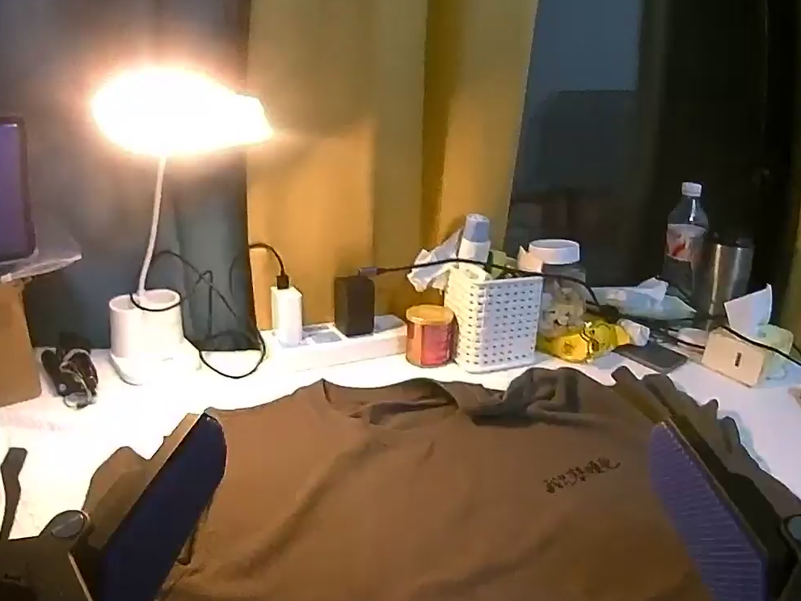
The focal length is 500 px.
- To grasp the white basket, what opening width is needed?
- 9.9 centimetres
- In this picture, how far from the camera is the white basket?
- 56.8 centimetres
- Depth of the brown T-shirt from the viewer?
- 27.4 centimetres
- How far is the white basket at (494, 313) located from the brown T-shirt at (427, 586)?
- 34.0 centimetres
